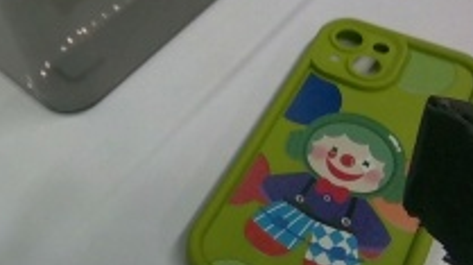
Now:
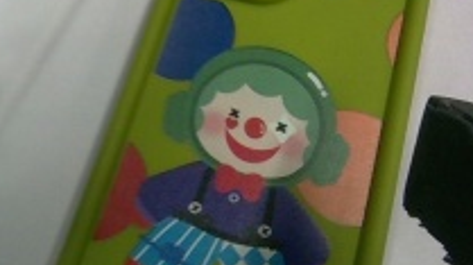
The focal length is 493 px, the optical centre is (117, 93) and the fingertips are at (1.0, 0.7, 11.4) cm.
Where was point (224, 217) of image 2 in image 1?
[319, 208]
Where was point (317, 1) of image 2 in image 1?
[402, 95]
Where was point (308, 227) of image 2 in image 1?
[377, 225]
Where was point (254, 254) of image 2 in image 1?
[337, 234]
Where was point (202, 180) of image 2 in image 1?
[307, 183]
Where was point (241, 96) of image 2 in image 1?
[340, 140]
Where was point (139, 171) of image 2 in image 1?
[264, 170]
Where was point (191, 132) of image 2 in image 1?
[303, 155]
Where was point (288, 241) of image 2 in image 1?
[361, 230]
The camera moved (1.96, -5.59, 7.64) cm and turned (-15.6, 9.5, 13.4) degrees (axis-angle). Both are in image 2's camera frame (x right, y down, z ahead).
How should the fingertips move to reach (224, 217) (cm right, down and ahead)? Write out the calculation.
Match in image 1: (319, 208)
Lens distortion: small
With the camera's turn undone = (319, 208) rotated by (15.6, -9.5, -13.4) degrees = (231, 33)
Parallax in y = 33 − 217 = -184 px
Pixels from centre = 33 − 93 = -60 px
Depth = (focal length × move down − pixels from centre × move ahead) ÷ parallax = (493 × (-5.59) − (-60) × 7.64) ÷ (-184) = (-2755.87 − (-458.4)) ÷ (-184) = -2297.47 ÷ (-184) = 12.5 cm
Right of the camera = (x − centre x) × depth ÷ focal length = (224 − 117) × 12.5 ÷ 493 = 2.7 cm
Down from the camera = (y − centre y) × depth ÷ focal length = (217 − 93) × 12.5 ÷ 493 = 3.1 cm
Offset = (right, down, depth) − fingertips = (2.7, 3.1, 12.5) − (1.0, 0.7, 11.4) = (1.7, 2.4, 1.1) cm
Between the fingers? no
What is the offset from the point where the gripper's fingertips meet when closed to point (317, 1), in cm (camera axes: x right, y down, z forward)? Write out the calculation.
Match in image 1: (402, 95)
Lens distortion: small
With the camera's turn undone = (402, 95) rotated by (15.6, -9.5, -13.4) degrees = (291, -93)
Parallax in y = -93 − 1 = -94 px
Pixels from centre = -93 − 93 = -186 px
Depth = (focal length × move down − pixels from centre × move ahead) ÷ parallax = (493 × (-5.59) − (-186) × 7.64) ÷ (-94) = (-2755.87 − (-1421.04)) ÷ (-94) = -1334.83 ÷ (-94) = 14.2 cm
Right of the camera = (x − centre x) × depth ÷ focal length = (317 − 117) × 14.2 ÷ 493 = 5.8 cm
Down from the camera = (y − centre y) × depth ÷ focal length = (1 − 93) × 14.2 ÷ 493 = -2.6 cm
Offset = (right, down, depth) − fingertips = (5.8, -2.6, 14.2) − (1.0, 0.7, 11.4) = (4.8, -3.3, 2.8) cm
Between the fingers? no
